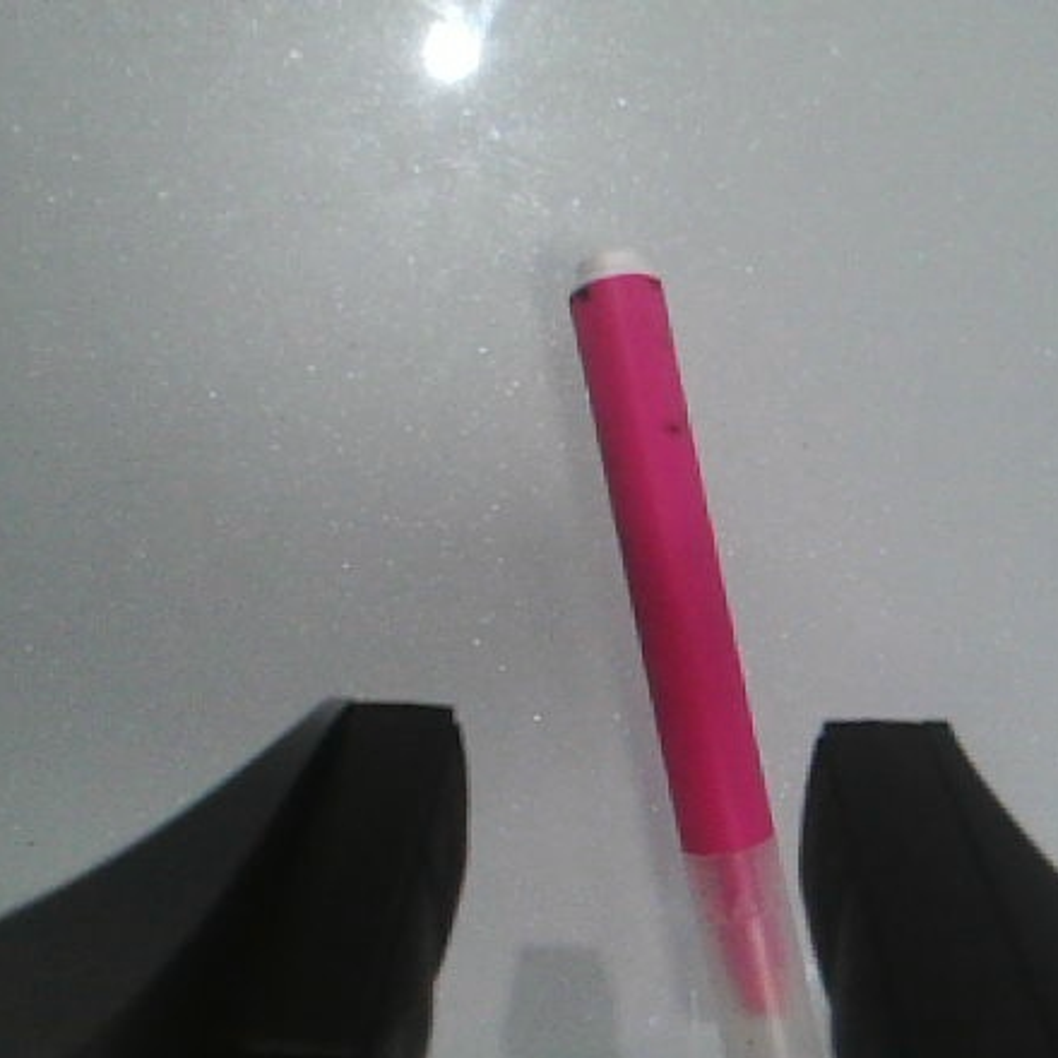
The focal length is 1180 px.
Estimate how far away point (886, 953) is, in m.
0.09
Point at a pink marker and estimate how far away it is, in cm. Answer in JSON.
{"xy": [619, 299], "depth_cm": 18.8}
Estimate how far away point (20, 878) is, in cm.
19.3
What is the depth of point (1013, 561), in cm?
20.0
